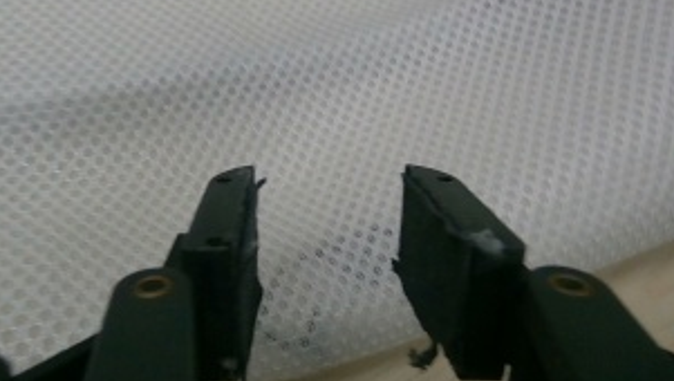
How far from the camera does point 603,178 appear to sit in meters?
0.179

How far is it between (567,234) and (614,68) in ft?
0.243

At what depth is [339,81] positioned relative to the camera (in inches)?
7.34

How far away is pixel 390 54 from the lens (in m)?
0.194

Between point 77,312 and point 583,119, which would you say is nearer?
point 77,312

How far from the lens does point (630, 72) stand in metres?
0.196

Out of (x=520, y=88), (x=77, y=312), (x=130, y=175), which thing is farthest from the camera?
(x=520, y=88)

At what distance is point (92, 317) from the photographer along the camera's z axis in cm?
13.3

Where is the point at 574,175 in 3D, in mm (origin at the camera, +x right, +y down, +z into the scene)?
(83, -5, 179)

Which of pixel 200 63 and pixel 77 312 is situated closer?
pixel 77 312

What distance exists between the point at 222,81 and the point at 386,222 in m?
0.079

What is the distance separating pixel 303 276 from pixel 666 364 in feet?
0.338

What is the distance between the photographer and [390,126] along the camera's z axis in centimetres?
18.3

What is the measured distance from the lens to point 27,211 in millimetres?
149

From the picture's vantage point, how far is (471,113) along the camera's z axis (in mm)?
189

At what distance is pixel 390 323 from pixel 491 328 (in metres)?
0.073

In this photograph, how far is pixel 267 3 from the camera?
0.196m

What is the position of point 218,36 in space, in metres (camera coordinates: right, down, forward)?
(-0.047, -0.060, 0.184)

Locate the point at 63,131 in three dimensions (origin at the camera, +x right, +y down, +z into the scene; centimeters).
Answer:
(-9.6, -2.1, 16.1)

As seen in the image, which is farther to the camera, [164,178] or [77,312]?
[164,178]

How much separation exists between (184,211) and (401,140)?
0.082m

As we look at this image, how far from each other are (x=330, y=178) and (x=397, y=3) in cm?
8.5

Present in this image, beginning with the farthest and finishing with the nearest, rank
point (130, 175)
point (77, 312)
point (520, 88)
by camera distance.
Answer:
point (520, 88) → point (130, 175) → point (77, 312)
